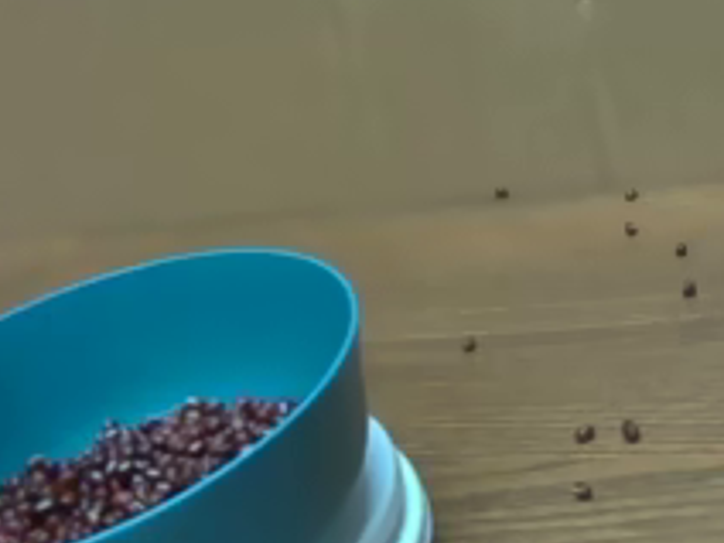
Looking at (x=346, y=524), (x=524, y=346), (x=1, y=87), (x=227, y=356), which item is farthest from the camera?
(x=1, y=87)

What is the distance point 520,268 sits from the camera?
1.905 feet

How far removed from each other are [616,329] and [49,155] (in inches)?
17.87

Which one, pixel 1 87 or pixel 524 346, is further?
pixel 1 87

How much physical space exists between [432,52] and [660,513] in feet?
1.15

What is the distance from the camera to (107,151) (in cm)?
78.3

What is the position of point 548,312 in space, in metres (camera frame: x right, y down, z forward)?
(0.090, 0.020, 0.531)

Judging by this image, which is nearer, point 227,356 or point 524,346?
point 227,356

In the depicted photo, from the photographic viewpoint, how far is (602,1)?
1.949ft

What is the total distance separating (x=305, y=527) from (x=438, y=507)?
0.10 m

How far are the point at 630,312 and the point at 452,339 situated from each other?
0.281 ft

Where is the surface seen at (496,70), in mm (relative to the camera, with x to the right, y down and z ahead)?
(79, -117, 640)

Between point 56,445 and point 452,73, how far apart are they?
324 mm

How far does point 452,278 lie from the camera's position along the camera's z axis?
0.60 m

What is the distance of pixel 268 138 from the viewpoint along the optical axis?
727 mm

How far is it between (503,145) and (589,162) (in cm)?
5.3

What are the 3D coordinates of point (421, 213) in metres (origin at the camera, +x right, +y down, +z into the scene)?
(0.039, -0.036, 0.686)

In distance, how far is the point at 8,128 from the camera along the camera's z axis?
80.7 centimetres

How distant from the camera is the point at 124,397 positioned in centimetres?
44.1

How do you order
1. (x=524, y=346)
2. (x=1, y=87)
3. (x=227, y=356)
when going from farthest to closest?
(x=1, y=87) → (x=524, y=346) → (x=227, y=356)

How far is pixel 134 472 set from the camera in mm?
404

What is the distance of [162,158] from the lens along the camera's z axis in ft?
2.52
